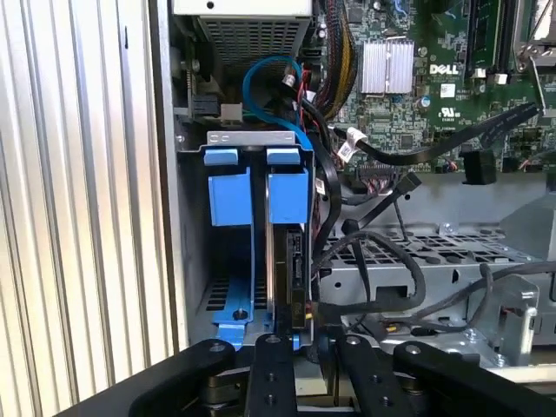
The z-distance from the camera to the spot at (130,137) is 32 centimetres.
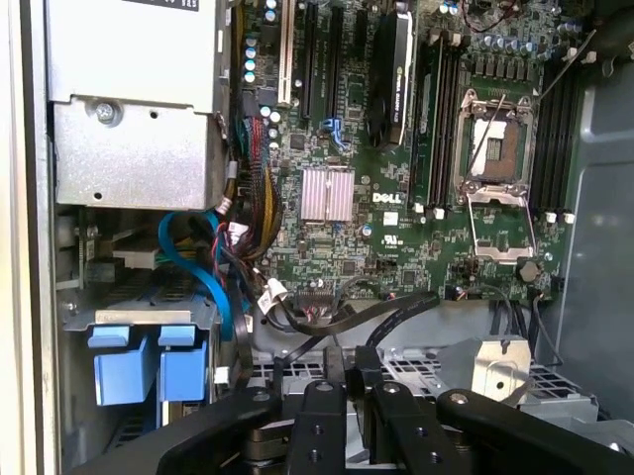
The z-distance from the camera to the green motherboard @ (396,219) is 35 centimetres.
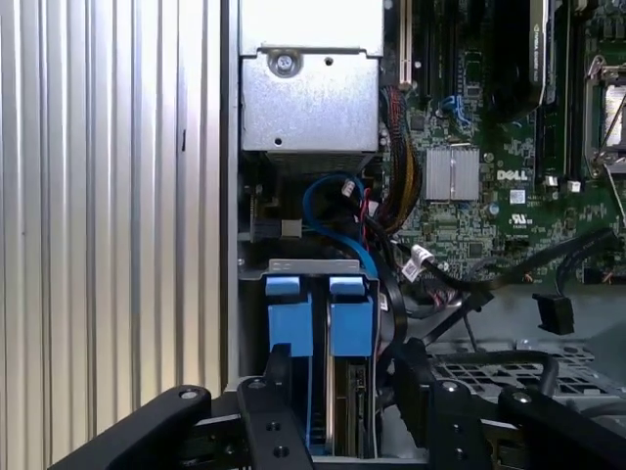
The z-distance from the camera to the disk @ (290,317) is 19 centimetres.
